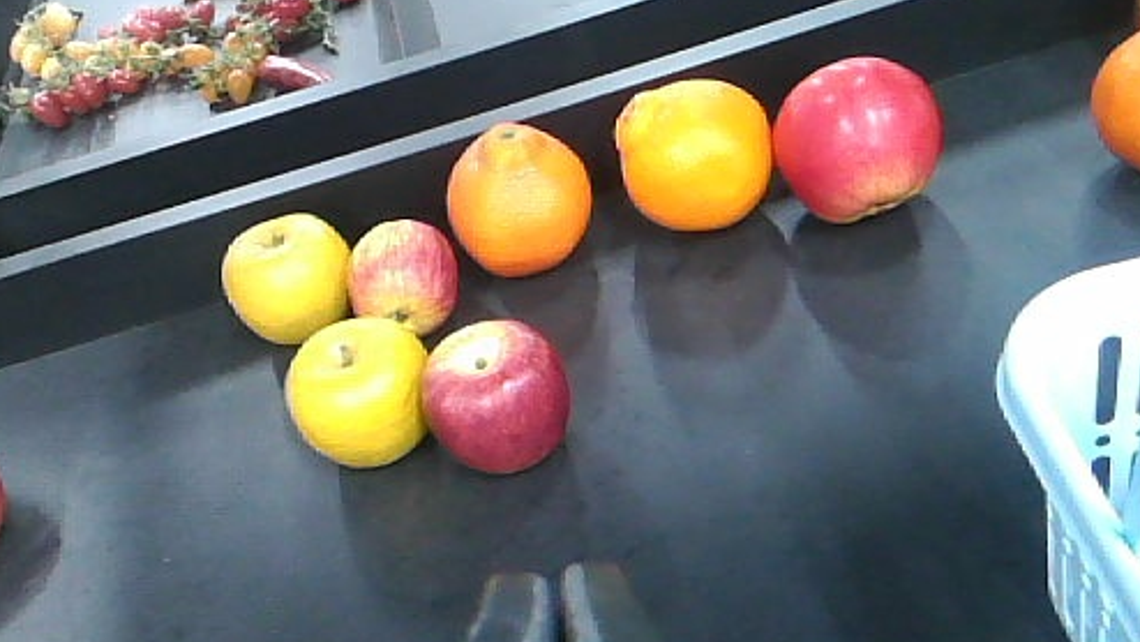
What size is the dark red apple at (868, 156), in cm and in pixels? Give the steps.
Actual size ≈ 9.0 cm
Opposite edges: (824, 67), (894, 207)
Apparent size = sqrt((894 - 824)^2 + (207 - 67)^2) = 157 px
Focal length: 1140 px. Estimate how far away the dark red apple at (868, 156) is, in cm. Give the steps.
Distance from the camera = focal length * actual size / apparent size = 1140 * 9.0 / 157 = 65.4 cm
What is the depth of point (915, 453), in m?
0.563
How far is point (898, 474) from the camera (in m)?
0.556
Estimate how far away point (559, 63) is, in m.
0.835
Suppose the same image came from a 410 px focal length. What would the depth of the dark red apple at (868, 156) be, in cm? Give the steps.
Distance from the camera = focal length * actual size / apparent size = 410 * 9.0 / 157 = 23.5 cm
